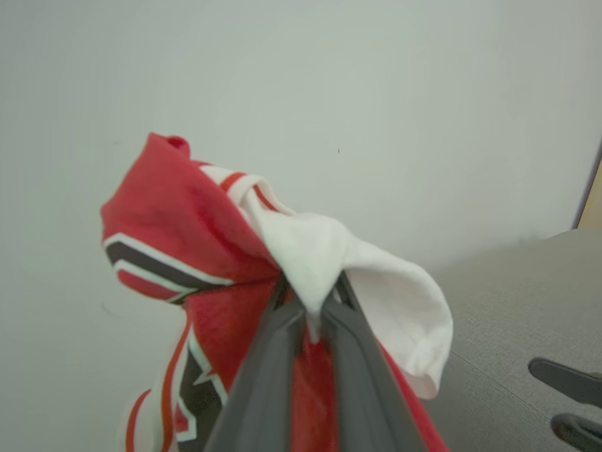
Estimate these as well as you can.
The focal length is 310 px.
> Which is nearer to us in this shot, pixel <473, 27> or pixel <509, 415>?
Pixel <509, 415>
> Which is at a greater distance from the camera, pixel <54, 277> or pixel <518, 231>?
Pixel <518, 231>
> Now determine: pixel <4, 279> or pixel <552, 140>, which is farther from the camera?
Pixel <552, 140>
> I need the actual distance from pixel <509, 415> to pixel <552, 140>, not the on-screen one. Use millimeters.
Around 1035 millimeters
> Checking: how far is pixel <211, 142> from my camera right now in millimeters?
Around 467 millimeters
